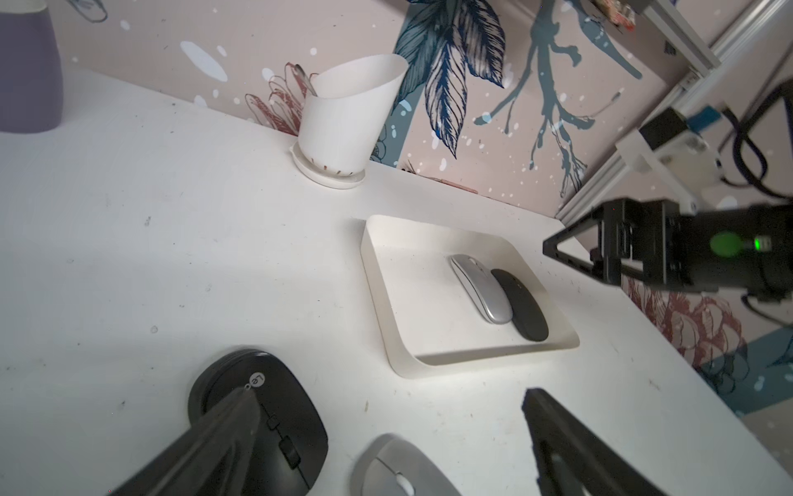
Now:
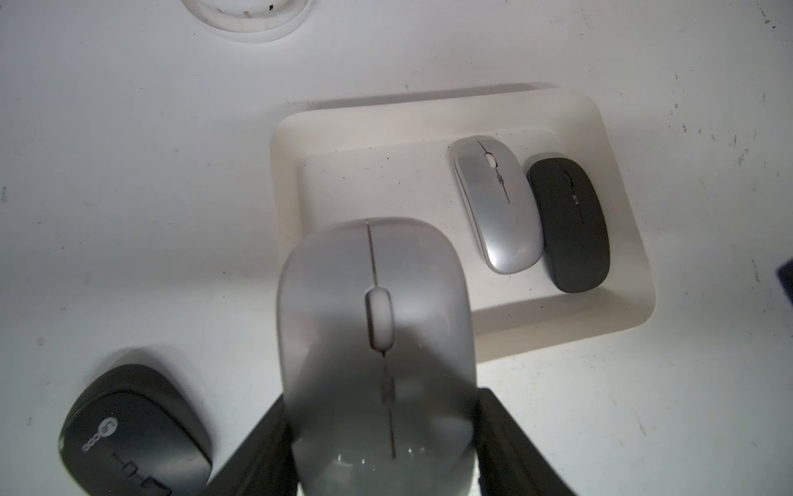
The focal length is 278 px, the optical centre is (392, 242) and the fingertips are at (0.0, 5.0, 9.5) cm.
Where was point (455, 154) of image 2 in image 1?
[452, 258]
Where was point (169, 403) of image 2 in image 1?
[296, 379]
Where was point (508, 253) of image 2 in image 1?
[499, 310]
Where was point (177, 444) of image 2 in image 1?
[307, 412]
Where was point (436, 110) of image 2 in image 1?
[443, 232]
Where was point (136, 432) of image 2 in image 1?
[278, 390]
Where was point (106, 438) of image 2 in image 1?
[256, 388]
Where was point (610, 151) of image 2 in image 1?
[527, 267]
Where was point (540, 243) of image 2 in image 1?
[510, 310]
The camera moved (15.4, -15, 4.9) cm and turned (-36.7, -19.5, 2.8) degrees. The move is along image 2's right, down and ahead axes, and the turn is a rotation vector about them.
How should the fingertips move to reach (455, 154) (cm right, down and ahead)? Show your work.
In image 1: (452, 258)
Lens distortion: small
Without the rotation = (452, 258) rotated by (36.7, 19.5, -2.8) degrees = (591, 33)
Disparity in x = 591 − 455 = 136 px
Pixels from centre = 591 − 392 = 199 px
Depth = (focal length × move right − pixels from centre × move ahead) ÷ disparity = (278 × 15.4 − 199 × 4.9) ÷ 136 = (4281.2 − 975.1) ÷ 136 = 3306.1 ÷ 136 = 24.3 cm
Right of the camera ≈ 5.5 cm
Down from the camera ≈ -7.2 cm
Offset = (right, down, depth) − fingertips = (5.5, -7.2, 24.3) − (0.0, 5.0, 9.5) = (5.5, -12.2, 14.8) cm
Between the fingers? no
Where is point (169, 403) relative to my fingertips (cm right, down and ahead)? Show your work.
In image 1: (296, 379)
Lens distortion: small
Without the rotation = (296, 379) rotated by (36.7, 19.5, -2.8) degrees = (403, 189)
Disparity in x = 403 − 169 = 234 px
Pixels from centre = 403 − 392 = 11 px
Depth = (focal length × move right − pixels from centre × move ahead) ÷ disparity = (278 × 15.4 − 11 × 4.9) ÷ 234 = (4281.2 − 53.9) ÷ 234 = 4227.3 ÷ 234 = 18.1 cm
Right of the camera ≈ -14.5 cm
Down from the camera ≈ 9.8 cm
Offset = (right, down, depth) − fingertips = (-14.5, 9.8, 18.1) − (0.0, 5.0, 9.5) = (-14.5, 4.8, 8.6) cm
Between the fingers? no
